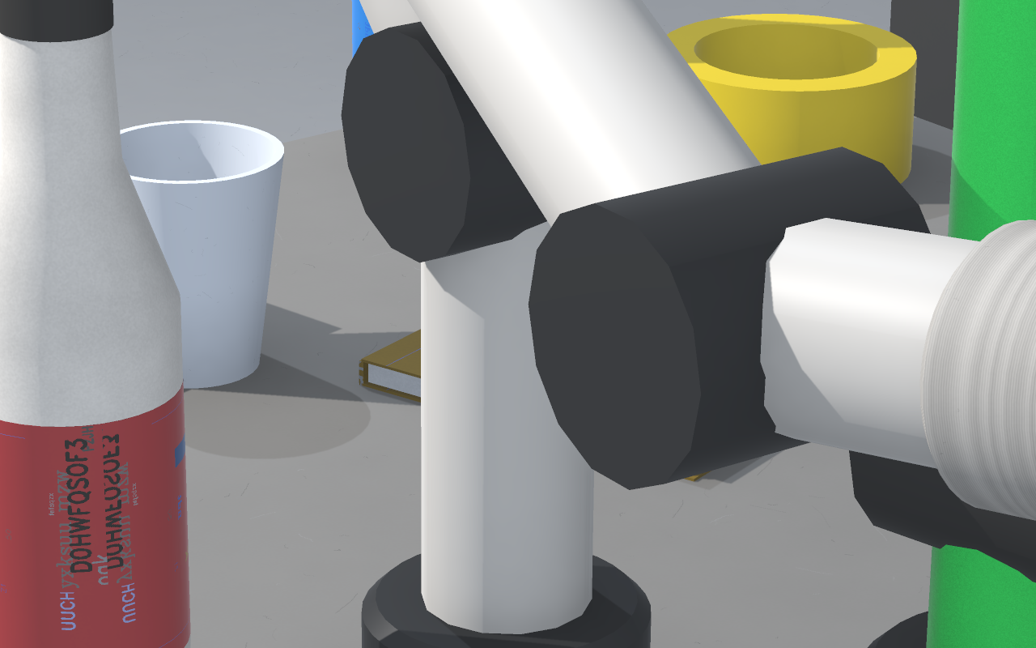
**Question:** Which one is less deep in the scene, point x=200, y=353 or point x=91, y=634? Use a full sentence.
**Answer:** Checking point x=200, y=353 against point x=91, y=634, the one with less depth is point x=91, y=634.

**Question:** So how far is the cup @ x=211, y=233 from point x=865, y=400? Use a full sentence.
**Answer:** The 3D distance between the cup @ x=211, y=233 and point x=865, y=400 comes to 513 mm.

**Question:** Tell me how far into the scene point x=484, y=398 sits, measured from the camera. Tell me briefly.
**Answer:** In camera coordinates, point x=484, y=398 has a depth of 955 mm.

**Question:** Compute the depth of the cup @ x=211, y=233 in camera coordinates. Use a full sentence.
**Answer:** Along the camera's viewing axis, the cup @ x=211, y=233 is 1204 mm out.

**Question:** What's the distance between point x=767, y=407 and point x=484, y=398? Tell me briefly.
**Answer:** As the crow flies, point x=767, y=407 to point x=484, y=398 is 218 mm.

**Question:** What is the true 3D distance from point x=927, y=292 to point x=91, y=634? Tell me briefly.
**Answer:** As the crow flies, point x=927, y=292 to point x=91, y=634 is 307 mm.

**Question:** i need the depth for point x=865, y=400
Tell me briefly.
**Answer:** The picture puts point x=865, y=400 at a depth of 724 mm.

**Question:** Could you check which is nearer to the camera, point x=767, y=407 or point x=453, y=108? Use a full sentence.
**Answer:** Comparing point x=767, y=407 and point x=453, y=108, the smaller distance from the camera belongs to point x=767, y=407.

